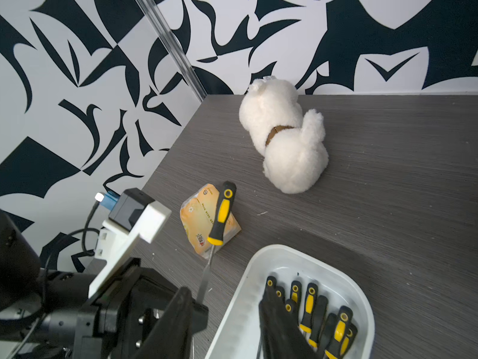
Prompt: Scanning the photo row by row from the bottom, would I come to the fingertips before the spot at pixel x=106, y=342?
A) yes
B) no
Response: B

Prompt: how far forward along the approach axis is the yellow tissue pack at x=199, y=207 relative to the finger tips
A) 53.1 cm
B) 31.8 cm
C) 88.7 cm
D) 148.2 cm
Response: B

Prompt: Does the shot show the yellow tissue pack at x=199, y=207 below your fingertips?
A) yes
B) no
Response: B

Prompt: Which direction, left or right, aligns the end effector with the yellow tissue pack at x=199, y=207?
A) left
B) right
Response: A

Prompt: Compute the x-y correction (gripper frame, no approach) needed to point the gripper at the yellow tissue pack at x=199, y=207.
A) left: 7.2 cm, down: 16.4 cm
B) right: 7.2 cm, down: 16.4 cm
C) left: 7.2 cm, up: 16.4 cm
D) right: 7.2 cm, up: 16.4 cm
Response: A

